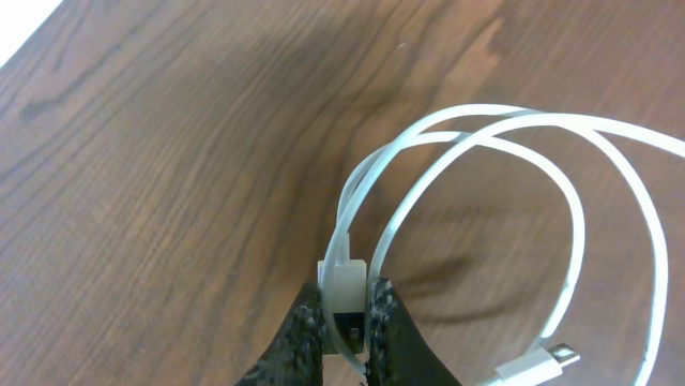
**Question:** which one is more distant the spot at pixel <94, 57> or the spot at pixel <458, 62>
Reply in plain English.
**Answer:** Between the spot at pixel <458, 62> and the spot at pixel <94, 57>, the one that lies farther from the camera is the spot at pixel <94, 57>.

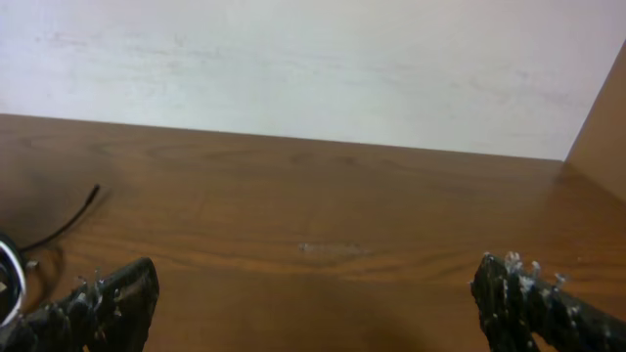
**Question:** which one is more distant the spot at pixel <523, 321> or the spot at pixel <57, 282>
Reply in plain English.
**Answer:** Between the spot at pixel <57, 282> and the spot at pixel <523, 321>, the one that lies farther from the camera is the spot at pixel <57, 282>.

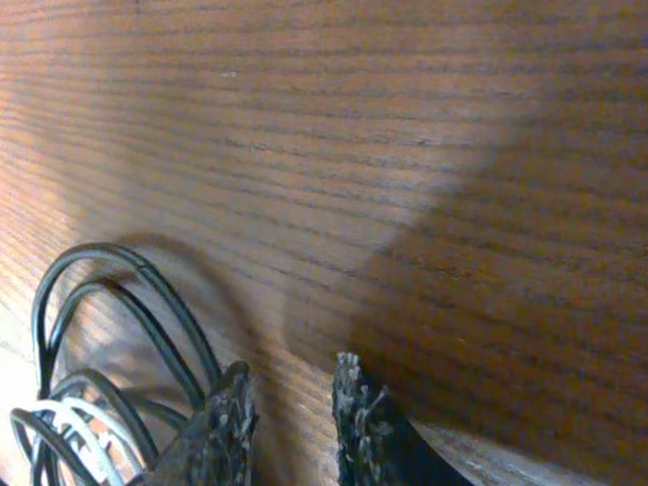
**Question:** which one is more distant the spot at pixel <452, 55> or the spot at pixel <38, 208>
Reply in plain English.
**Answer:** Between the spot at pixel <38, 208> and the spot at pixel <452, 55>, the one that lies farther from the camera is the spot at pixel <38, 208>.

